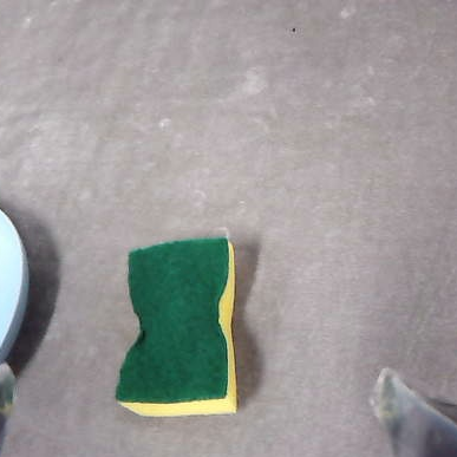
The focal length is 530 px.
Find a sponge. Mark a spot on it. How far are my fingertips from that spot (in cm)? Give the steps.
Where the fingertips would meet: pixel (199, 384), depth ≈ 13.4 cm
Sponge: pixel (178, 369), depth ≈ 29.1 cm
Forward = object depth − fingertip depth = 29.1 − 13.4 = 15.7 cm
Right of the fingertips ≈ -1.1 cm
Down from the fingertips ≈ 2.2 cm
Straight-line distance = √(forward² + right² + down²) = √(15.7² + (-1.1)² + 2.2²) = 15.9 cm
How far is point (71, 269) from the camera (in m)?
0.40
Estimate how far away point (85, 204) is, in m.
0.42
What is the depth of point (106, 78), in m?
0.47
